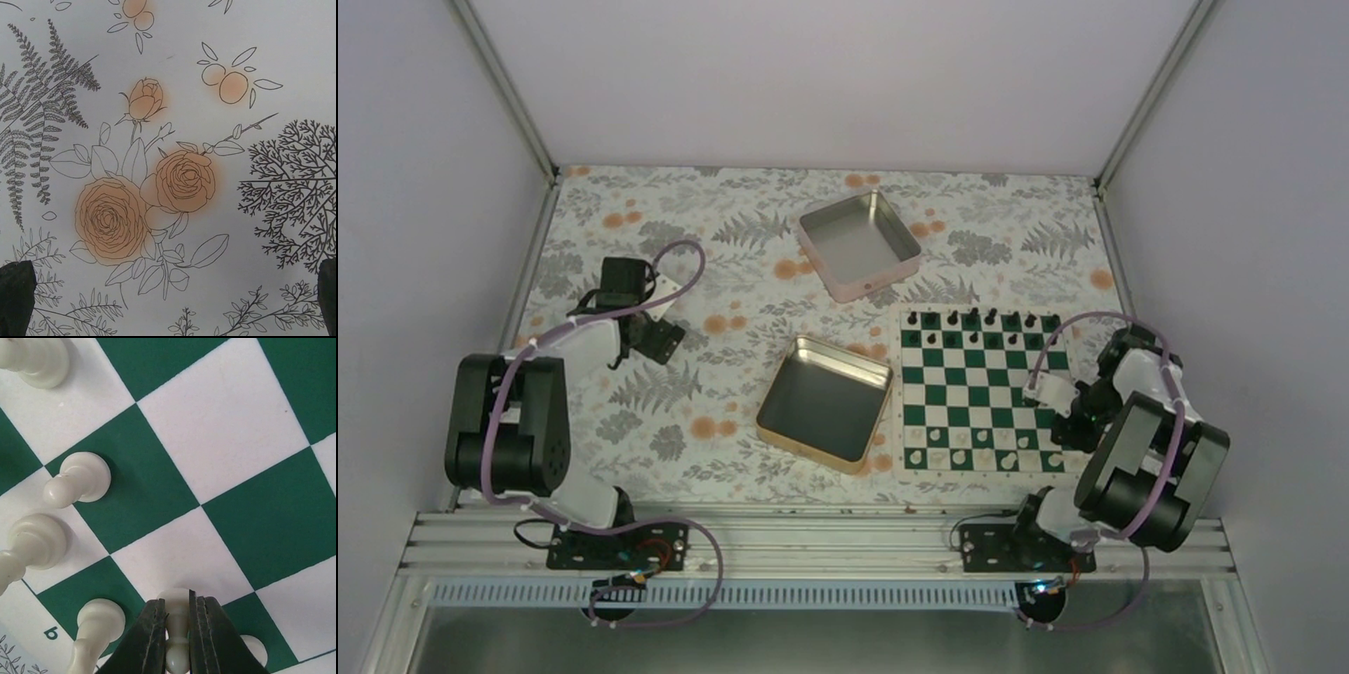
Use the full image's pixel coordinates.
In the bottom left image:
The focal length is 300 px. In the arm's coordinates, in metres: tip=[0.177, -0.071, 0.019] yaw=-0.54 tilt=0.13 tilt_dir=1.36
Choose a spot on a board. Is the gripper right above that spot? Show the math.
Board: pixel (285, 521)
Where the gripper would land: (182, 615)
Offset right in the picture: about 0.033 m
Offset up in the picture: about 0.028 m
Picture right, in the arm's axes = (cos(yaw), sin(yaw)) = (cos(-0.54), sin(-0.54)) = (0.858, -0.514)
Picture up, in the arm's axes = (-sin(yaw), cos(yaw)) = (0.514, 0.858)
Move = offset right * picture right + offset up * picture up = 0.033 * (0.858, -0.514) + 0.028 * (0.514, 0.858) = (0.043, 0.007) m
Target = tip + move = (0.177, -0.071) + (0.043, 0.007) = (0.220, -0.064) m
Length of the move = sqrt(0.043^2 + 0.007^2) = 0.044 m
Lined up (within 0.02 m)? 0.044 >= 0.02, so no
